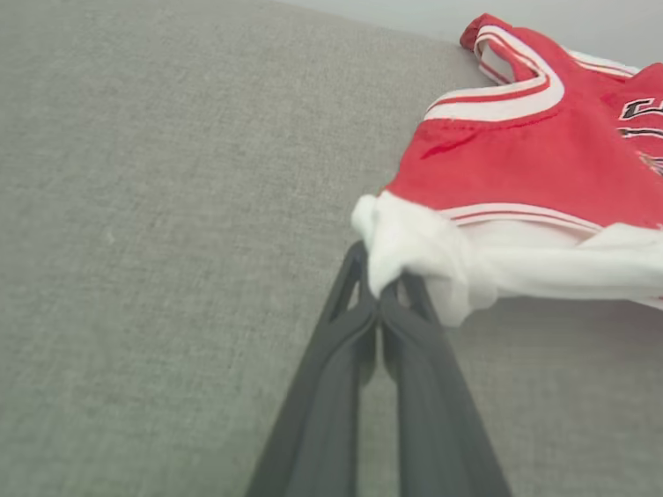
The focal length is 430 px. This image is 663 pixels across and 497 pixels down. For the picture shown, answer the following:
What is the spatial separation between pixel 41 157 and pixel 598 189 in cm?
26.1

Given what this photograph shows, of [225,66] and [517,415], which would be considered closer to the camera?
[517,415]

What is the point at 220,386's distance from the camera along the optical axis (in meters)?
0.15

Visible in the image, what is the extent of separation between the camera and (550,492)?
0.460 ft

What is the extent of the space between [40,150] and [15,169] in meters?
0.01

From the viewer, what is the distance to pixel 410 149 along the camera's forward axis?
0.23 meters

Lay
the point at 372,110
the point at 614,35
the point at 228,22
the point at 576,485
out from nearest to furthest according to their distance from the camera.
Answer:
the point at 576,485, the point at 372,110, the point at 228,22, the point at 614,35

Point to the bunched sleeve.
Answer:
(417, 256)

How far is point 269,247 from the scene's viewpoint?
0.19 metres

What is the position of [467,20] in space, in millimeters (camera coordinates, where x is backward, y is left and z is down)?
(-480, -160, -272)

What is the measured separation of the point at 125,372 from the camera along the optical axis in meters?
0.15

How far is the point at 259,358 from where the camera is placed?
6.24 inches

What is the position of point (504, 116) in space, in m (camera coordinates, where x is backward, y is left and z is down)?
(-0.228, -0.096, -0.074)

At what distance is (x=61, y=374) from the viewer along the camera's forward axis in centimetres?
15.2

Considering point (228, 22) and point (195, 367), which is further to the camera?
point (228, 22)

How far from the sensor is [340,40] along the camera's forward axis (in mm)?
312

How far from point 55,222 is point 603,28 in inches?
22.16

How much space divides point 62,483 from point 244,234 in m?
0.10
